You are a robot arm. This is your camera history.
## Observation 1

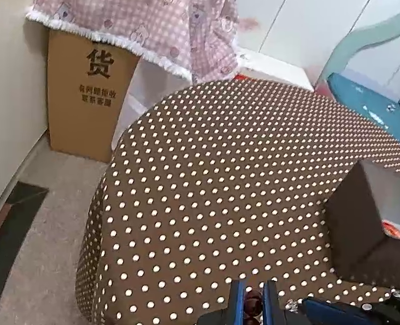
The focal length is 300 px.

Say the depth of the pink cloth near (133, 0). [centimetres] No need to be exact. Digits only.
82
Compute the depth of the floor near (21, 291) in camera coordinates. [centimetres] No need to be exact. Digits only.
77
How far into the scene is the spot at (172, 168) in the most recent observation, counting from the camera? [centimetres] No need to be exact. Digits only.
28
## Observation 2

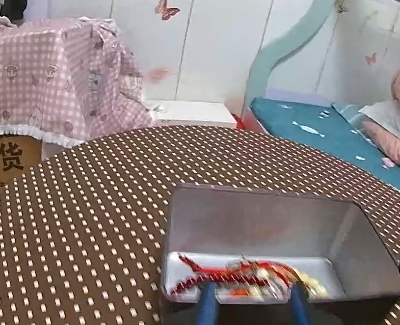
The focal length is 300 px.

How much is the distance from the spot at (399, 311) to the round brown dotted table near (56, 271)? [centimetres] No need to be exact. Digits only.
29
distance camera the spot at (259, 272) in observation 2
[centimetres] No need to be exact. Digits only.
22
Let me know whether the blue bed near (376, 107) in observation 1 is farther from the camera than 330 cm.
No
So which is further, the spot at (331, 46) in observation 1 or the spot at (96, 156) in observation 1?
spot at (331, 46) in observation 1
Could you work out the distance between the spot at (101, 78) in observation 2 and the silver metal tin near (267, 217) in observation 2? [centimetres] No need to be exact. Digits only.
112
